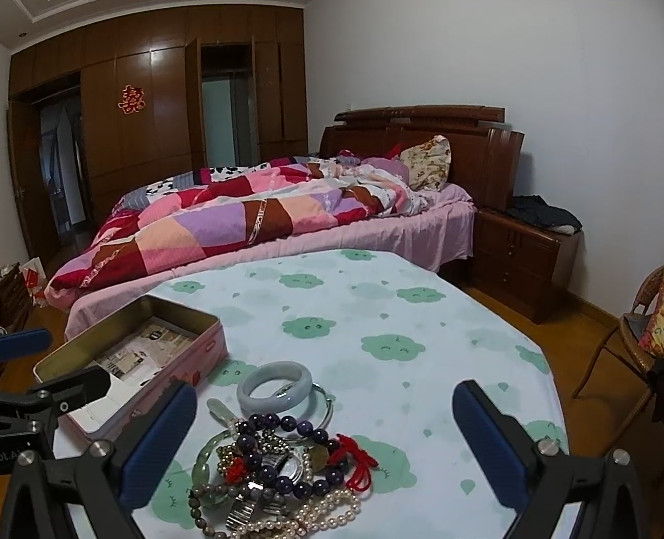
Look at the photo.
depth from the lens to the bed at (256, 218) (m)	1.090
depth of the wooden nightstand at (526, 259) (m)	1.313
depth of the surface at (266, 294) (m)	0.452
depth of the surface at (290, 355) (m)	0.331
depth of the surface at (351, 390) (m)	0.280
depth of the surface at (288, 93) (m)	3.271
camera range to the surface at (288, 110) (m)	3.359
